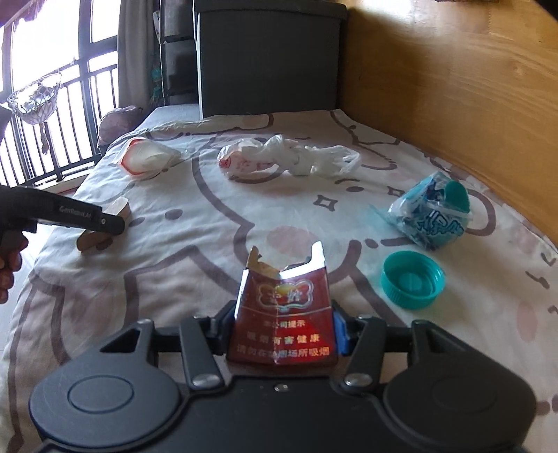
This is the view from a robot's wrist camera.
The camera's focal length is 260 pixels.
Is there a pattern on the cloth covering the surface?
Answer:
Yes, it's patterned.
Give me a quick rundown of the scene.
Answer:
Crumpled wrappers and other litter-like items are scattered over a large surface covered with a patterned cloth. One gripper is in the foreground with a torn-looking packet at its jaws, and another reaches in from the left. Behind the surface there are railings and a big box-like object.
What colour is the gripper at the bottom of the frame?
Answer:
The gripper is black.
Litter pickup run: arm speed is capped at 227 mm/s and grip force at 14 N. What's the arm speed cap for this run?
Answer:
The arm speed is capped at 227 mm/s.
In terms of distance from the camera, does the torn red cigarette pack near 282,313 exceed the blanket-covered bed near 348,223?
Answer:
no
